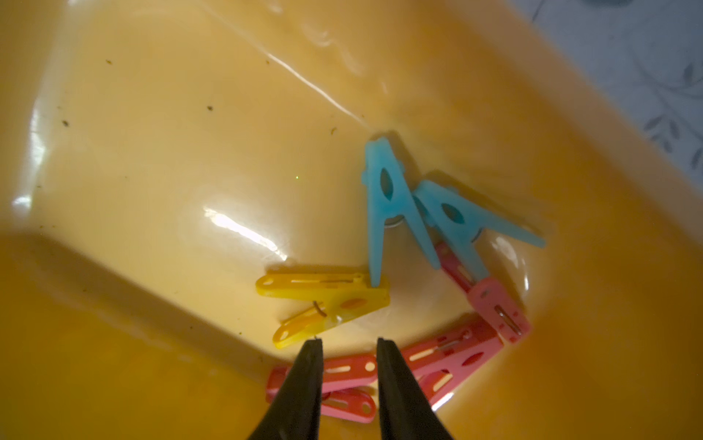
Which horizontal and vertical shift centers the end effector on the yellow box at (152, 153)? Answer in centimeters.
8.0 left, then 6.5 up
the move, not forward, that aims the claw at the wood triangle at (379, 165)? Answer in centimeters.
not in frame
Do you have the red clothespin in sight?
yep
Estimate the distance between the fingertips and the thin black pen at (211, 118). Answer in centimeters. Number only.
thin black pen not visible
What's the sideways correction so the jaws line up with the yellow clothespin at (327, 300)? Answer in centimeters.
1.0 left
